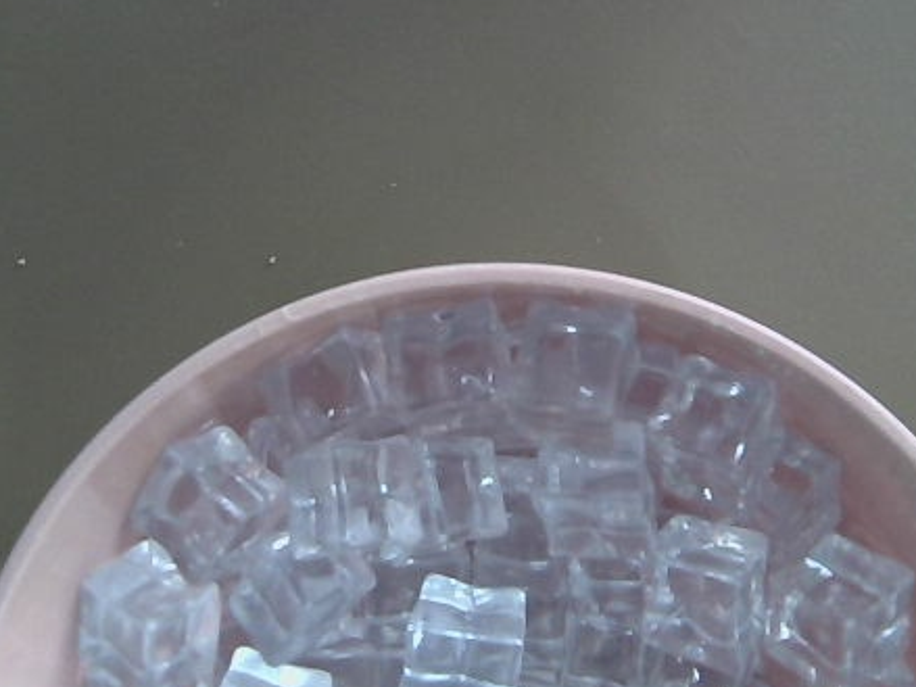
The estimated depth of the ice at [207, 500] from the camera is 8 inches.
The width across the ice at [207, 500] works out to 1 inch.
